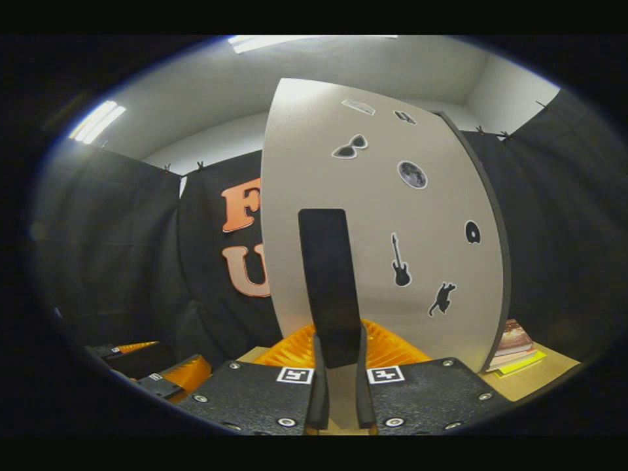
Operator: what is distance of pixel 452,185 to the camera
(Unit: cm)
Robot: 16.7 centimeters
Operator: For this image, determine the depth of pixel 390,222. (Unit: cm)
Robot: 14.9 centimeters
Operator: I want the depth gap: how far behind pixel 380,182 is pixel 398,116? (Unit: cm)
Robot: 2.9 centimeters
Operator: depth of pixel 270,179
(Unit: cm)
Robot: 13.8 centimeters
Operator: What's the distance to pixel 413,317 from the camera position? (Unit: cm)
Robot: 13.6 centimeters
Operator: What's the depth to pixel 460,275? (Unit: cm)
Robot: 14.7 centimeters
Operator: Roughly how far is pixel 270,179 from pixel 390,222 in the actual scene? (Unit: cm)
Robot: 9.5 centimeters
